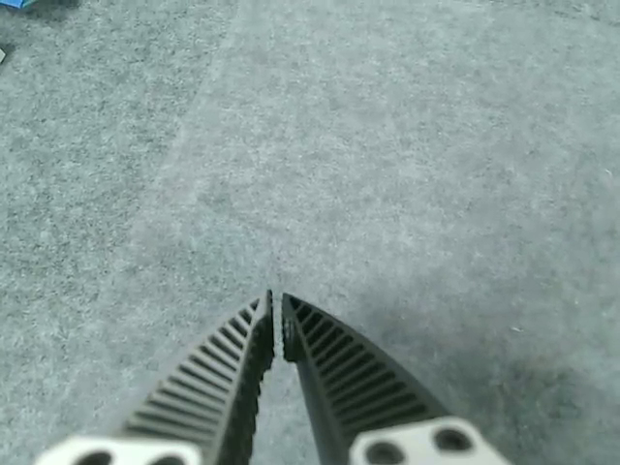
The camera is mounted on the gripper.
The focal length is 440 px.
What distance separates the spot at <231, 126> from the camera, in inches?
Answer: It's 10.5 in away.
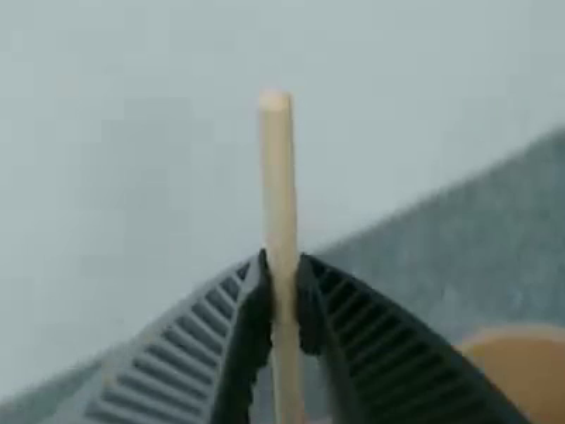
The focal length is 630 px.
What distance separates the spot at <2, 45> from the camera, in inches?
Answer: It's 12.6 in away.
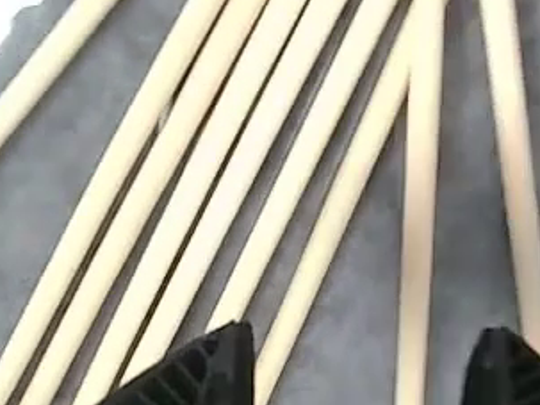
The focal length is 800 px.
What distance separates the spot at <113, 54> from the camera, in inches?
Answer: It's 5.9 in away.
